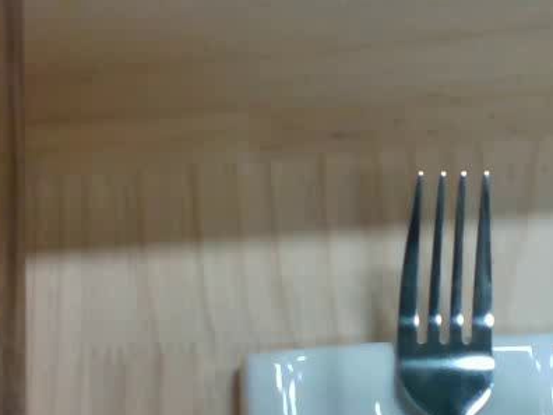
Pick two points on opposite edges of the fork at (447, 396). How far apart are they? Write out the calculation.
Physical span ≈ 2.3 cm
Opposite edges: (408, 396), (489, 396)
Span in pixels = 489 − 408 = 81 px
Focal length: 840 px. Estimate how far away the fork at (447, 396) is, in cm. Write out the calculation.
Depth = focal length × physical span ÷ span in pixels = 840 × 2.3 ÷ 81 = 23.9 cm
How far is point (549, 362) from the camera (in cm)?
24.6
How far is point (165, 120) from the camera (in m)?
0.251
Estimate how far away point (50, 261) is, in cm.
26.7
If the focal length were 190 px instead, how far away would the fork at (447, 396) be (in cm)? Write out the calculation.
Depth = focal length × physical span ÷ span in pixels = 190 × 2.3 ÷ 81 = 5.4 cm
